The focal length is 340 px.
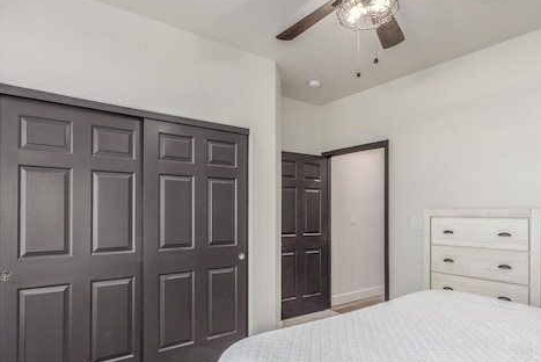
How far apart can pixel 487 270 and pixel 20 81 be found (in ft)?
10.9

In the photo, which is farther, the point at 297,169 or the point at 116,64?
the point at 297,169

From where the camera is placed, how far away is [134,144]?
2497 mm

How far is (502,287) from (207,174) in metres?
2.32

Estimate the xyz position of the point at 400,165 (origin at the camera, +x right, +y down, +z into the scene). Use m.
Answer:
(1.34, -0.15, 3.49)

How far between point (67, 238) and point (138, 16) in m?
1.63

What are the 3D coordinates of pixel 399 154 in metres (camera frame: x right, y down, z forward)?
(1.33, -0.26, 3.50)

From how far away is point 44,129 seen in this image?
85.2 inches

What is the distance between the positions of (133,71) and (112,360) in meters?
2.03

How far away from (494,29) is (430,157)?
3.65 feet

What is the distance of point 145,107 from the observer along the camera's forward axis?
100 inches

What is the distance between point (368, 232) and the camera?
15.3ft

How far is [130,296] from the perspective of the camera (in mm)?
2374

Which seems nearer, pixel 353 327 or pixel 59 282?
pixel 353 327

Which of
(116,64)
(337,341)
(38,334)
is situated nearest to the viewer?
(337,341)

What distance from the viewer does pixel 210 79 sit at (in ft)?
9.43

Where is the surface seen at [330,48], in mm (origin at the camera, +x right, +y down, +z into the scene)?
(508, -1102, 2932)

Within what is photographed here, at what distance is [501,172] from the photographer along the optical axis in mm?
2746

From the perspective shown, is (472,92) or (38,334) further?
(472,92)

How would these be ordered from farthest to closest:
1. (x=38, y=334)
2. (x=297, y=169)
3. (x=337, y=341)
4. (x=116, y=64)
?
(x=297, y=169) → (x=116, y=64) → (x=38, y=334) → (x=337, y=341)

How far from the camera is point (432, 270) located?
274 cm

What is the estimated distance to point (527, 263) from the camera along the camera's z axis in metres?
2.19

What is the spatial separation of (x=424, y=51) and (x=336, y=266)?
2578mm
